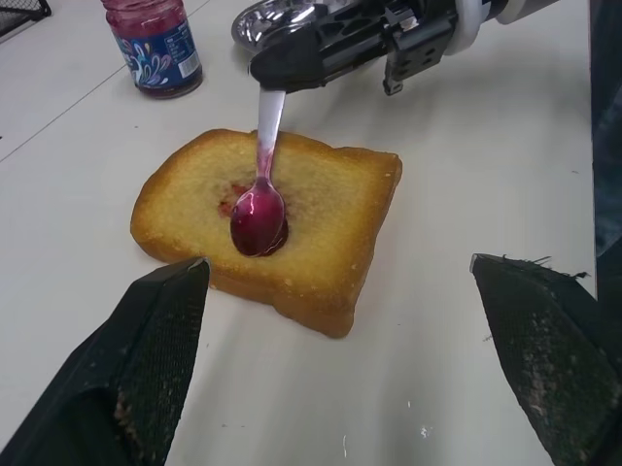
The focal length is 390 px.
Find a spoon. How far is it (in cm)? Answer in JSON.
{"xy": [258, 214], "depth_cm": 18.7}
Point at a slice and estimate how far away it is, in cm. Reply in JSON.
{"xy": [335, 189], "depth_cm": 21.3}
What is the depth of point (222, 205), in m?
0.214
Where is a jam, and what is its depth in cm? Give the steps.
Position in the image: (152, 33)
Endpoints: (122, 53), (190, 33)
Apparent span = sqrt((190 - 122)^2 + (53 - 33)^2) = 71 px
Actual span ≈ 5.4 cm
Depth = focal length * actual span / apparent span = 390 * 5.4 / 71 = 29.7 cm
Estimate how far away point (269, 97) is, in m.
0.215
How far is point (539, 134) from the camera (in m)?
0.263
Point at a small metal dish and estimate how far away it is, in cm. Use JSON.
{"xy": [266, 21], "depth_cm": 36.7}
